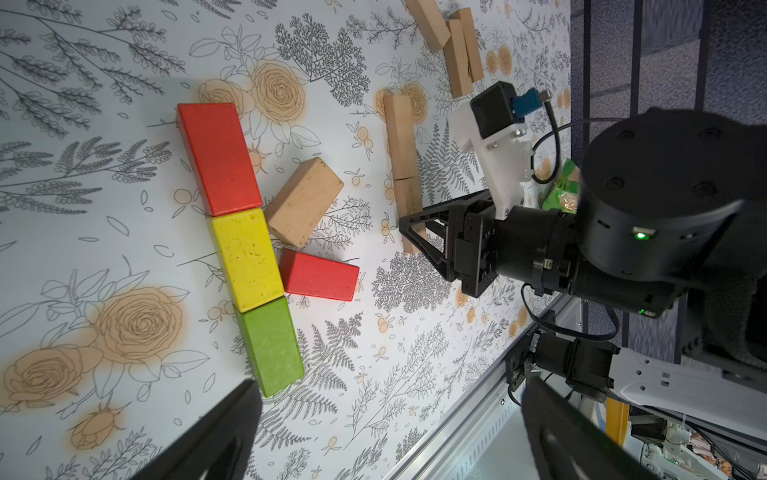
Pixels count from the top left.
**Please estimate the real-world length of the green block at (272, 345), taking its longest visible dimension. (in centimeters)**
6 cm

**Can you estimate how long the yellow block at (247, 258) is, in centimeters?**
6 cm

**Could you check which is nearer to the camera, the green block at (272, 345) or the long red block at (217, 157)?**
the long red block

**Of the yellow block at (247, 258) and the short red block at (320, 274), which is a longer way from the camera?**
the short red block

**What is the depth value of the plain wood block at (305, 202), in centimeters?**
19 cm

